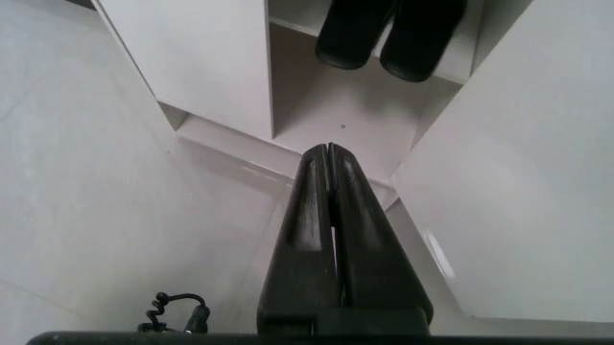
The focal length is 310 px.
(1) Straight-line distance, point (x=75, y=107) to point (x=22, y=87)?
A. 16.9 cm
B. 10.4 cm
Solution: A
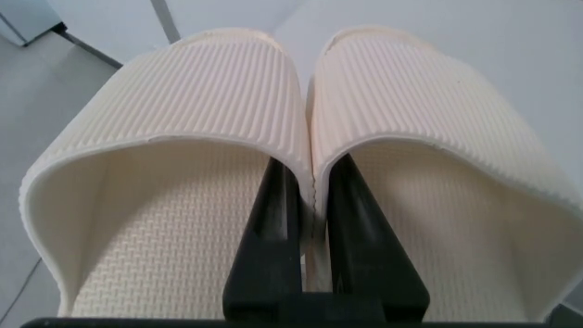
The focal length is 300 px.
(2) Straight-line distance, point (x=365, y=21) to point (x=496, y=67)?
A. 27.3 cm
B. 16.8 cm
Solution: B
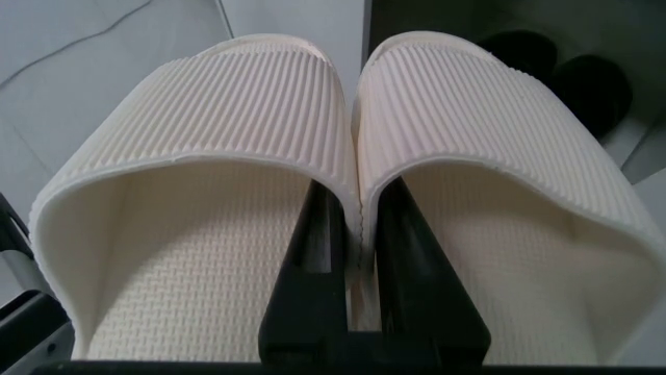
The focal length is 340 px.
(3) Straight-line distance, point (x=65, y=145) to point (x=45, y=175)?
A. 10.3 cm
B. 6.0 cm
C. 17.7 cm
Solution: A
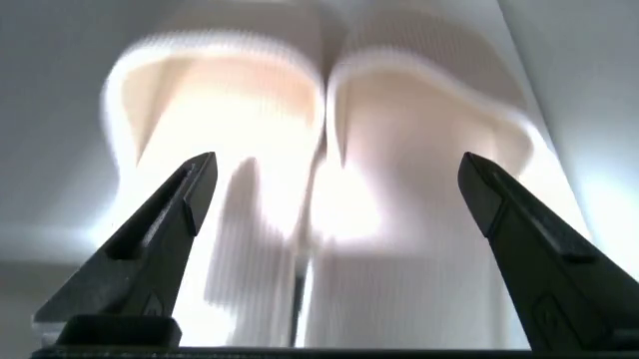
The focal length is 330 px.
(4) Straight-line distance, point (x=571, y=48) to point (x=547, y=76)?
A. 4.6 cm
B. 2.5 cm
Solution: B
